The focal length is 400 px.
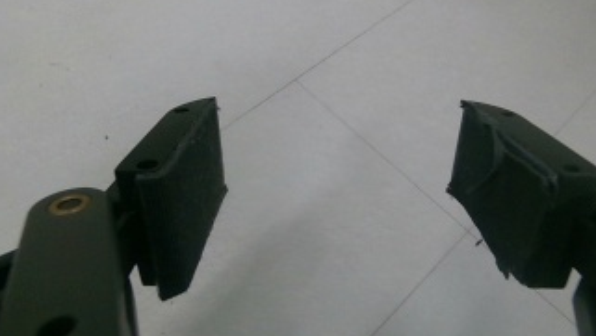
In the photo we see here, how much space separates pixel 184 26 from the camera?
0.619 ft

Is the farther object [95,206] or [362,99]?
[362,99]

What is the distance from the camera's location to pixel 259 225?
142 mm

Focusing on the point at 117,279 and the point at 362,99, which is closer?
the point at 117,279

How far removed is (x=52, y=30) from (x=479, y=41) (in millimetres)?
198

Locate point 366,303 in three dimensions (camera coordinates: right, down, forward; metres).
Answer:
(0.022, 0.044, 0.130)

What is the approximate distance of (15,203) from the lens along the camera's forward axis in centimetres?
14.6

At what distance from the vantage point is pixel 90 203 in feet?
0.262

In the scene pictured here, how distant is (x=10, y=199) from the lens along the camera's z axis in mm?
146

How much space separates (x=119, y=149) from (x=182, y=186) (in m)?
0.083

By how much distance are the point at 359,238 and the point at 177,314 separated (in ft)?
0.211

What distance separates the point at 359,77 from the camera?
0.574ft

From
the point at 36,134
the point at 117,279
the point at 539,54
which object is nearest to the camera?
the point at 117,279

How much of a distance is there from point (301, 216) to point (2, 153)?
4.57 inches

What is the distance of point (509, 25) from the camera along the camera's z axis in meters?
0.191

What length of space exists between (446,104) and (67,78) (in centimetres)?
16.1

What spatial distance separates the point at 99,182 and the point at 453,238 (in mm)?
130

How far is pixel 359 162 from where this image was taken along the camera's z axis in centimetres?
15.5

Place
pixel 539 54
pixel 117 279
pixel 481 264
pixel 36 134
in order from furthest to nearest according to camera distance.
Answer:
pixel 539 54, pixel 36 134, pixel 481 264, pixel 117 279

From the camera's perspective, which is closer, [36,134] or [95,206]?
[95,206]

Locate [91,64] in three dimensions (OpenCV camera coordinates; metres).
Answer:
(-0.089, -0.045, 0.177)

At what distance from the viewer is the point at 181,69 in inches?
6.95

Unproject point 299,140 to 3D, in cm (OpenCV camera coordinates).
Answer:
(0.1, -1.1, 16.0)
